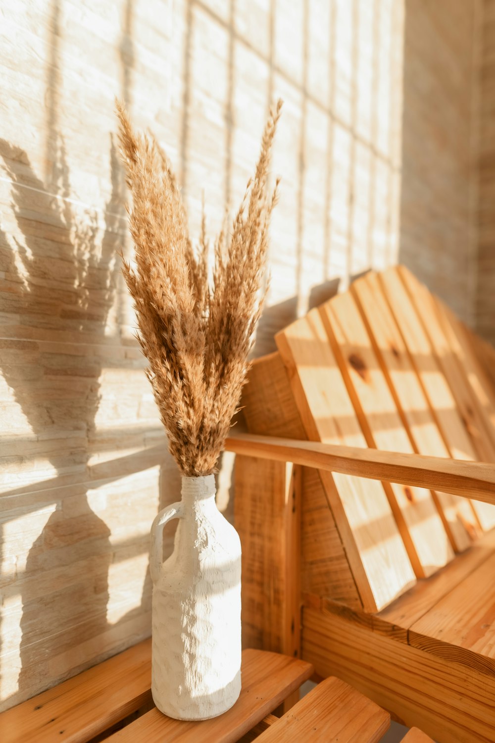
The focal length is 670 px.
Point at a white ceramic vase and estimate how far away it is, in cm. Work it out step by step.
Position in the image: (197, 606)
Opposite edges: (194, 717), (197, 477)
Size in the image = √((197 - 194)² + (717 - 477)²) = 240 px
Actual size ≈ 27.0 cm
Depth = focal length · actual size / size in the image = 670 · 27.0 / 240 = 75.4 cm
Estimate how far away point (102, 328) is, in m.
0.870
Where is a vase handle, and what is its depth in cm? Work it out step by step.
Position in the image: (159, 536)
Opposite edges: (151, 579), (172, 503)
Size in the image = √((172 - 151)² + (579 - 503)²) = 79 px
Actual size ≈ 9.0 cm
Depth = focal length · actual size / size in the image = 670 · 9.0 / 79 = 76.3 cm
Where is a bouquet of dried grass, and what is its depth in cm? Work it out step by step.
Position in the image: (191, 302)
Opposite edges: (120, 103), (206, 472)
Size in the image = √((206 - 120)² + (472 - 103)²) = 379 px
Actual size ≈ 42.6 cm
Depth = focal length · actual size / size in the image = 670 · 42.6 / 379 = 75.3 cm
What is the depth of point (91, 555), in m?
0.856
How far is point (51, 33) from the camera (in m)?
0.807
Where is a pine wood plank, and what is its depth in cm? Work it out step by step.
Position in the image: (340, 490)
Opposite edges: (297, 321), (391, 600)
Size in the image = √((391 - 297)² + (600 - 321)²) = 294 px
Actual size ≈ 41.4 cm
Depth = focal length · actual size / size in the image = 670 · 41.4 / 294 = 94.3 cm
